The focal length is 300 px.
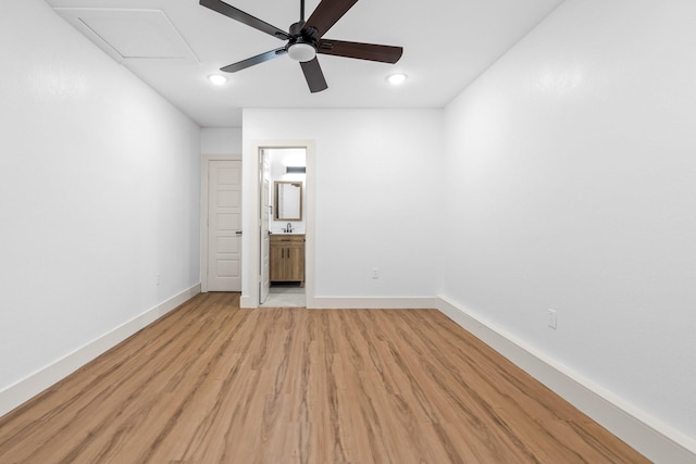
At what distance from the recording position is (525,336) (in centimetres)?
227

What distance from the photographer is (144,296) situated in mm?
3119

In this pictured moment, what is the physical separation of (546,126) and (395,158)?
6.29 feet

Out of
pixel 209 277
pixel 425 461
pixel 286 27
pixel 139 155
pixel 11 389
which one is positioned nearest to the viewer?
pixel 425 461

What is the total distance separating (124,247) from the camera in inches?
110

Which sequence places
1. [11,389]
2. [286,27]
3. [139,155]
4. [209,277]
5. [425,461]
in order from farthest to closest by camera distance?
1. [209,277]
2. [139,155]
3. [286,27]
4. [11,389]
5. [425,461]

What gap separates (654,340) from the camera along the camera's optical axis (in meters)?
1.41

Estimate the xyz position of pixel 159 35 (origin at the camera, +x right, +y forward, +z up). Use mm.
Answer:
(-1455, 2307, 1518)

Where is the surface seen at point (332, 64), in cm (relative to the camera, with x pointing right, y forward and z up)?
(-14, 270, 151)

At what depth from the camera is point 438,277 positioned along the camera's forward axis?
384 centimetres

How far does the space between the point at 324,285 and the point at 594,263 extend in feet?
9.01

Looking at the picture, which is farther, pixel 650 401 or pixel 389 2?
pixel 389 2

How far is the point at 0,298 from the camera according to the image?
1.68 meters

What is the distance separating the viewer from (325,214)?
3.79 m

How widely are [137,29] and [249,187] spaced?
1818 mm

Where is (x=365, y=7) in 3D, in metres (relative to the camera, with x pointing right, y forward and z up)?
(0.12, 2.01, 1.51)

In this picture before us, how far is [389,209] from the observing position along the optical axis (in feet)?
12.5

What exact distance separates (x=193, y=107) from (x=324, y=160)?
5.88 feet

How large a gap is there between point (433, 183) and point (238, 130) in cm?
305

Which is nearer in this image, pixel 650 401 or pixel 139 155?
pixel 650 401

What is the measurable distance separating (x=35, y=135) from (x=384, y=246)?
3.21 metres

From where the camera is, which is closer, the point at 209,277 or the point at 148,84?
the point at 148,84

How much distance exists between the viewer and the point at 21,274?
1798 mm
